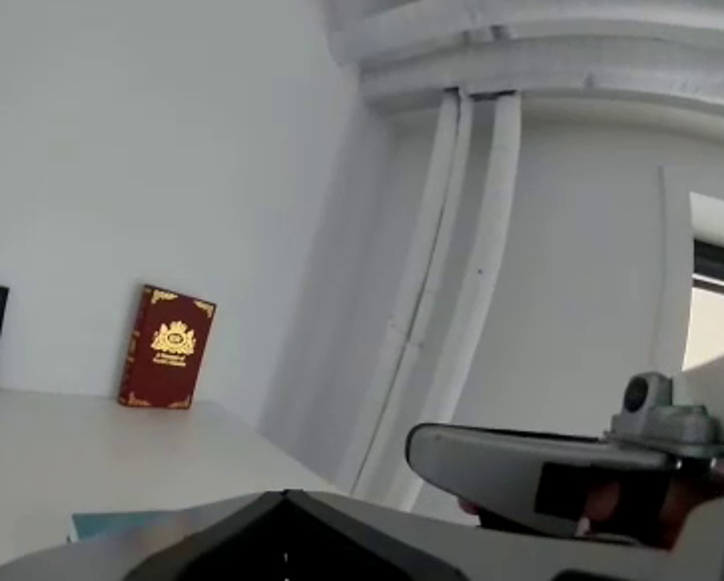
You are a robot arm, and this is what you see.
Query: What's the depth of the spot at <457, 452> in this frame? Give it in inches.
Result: 4.5 in.
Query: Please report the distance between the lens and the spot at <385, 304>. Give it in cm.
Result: The camera is 116.6 cm from the spot at <385, 304>.
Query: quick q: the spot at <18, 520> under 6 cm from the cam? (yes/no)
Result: no
